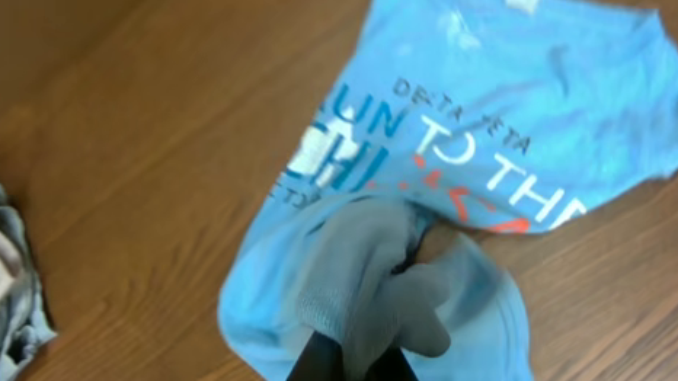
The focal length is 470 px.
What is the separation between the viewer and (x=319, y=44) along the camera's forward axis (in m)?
0.468

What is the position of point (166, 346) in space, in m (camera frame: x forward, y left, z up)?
(0.481, 0.172, -0.156)

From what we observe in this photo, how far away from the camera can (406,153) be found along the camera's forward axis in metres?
0.435

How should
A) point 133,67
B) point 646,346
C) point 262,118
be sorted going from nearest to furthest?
point 646,346, point 262,118, point 133,67

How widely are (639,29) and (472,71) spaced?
149 mm

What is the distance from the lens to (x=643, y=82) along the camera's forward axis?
0.397m

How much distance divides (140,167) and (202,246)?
0.361ft

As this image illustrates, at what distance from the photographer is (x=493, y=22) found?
1.410ft

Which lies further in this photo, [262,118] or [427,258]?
[262,118]

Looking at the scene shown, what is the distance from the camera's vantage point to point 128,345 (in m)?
0.491

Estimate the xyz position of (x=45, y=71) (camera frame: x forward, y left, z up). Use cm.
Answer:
(53.4, 32.7, 13.3)

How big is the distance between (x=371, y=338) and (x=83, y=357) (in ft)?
1.694

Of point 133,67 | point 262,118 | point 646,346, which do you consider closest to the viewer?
point 646,346

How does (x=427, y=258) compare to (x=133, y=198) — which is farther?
(x=133, y=198)

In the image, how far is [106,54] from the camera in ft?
1.715

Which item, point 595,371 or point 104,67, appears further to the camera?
point 104,67

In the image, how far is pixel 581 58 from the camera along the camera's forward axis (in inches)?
16.16

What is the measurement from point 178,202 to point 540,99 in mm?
365

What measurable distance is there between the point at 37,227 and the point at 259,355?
294 mm

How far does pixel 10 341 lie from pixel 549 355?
20.03 inches

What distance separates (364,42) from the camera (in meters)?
0.454

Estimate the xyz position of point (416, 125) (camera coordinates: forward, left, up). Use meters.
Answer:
(0.438, -0.073, 0.061)

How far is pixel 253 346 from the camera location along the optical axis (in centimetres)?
43.4
